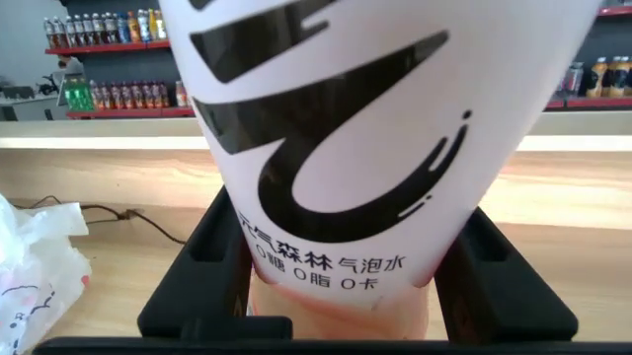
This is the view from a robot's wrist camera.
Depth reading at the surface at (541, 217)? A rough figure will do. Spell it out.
Fifty-one centimetres
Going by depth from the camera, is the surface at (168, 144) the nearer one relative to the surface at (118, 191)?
Yes
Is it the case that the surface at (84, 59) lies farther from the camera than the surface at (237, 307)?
Yes
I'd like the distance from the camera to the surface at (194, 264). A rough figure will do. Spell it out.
Eight centimetres
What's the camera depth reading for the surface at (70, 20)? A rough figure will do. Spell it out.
One hundred ninety-nine centimetres
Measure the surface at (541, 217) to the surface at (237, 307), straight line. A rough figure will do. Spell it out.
Fifty-seven centimetres
